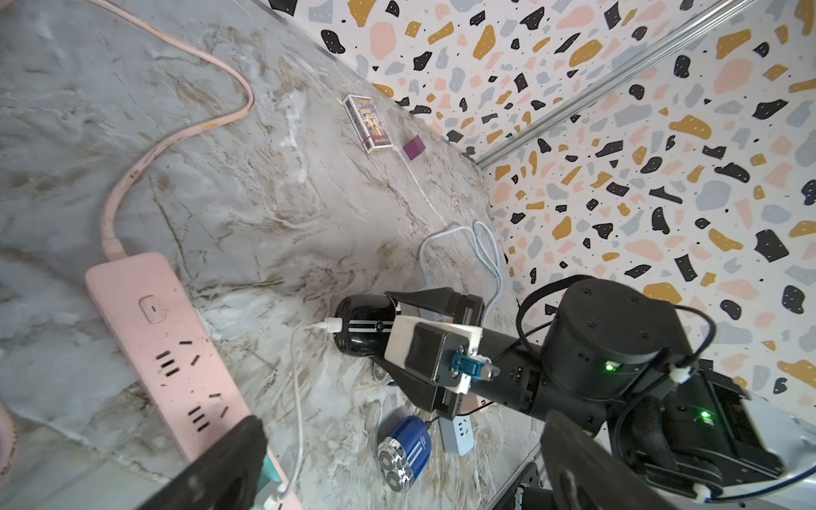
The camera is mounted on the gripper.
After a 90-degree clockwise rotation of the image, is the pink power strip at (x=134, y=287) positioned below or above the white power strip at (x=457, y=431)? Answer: above
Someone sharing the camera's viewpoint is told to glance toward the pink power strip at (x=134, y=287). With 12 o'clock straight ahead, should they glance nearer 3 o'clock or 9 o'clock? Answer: 9 o'clock
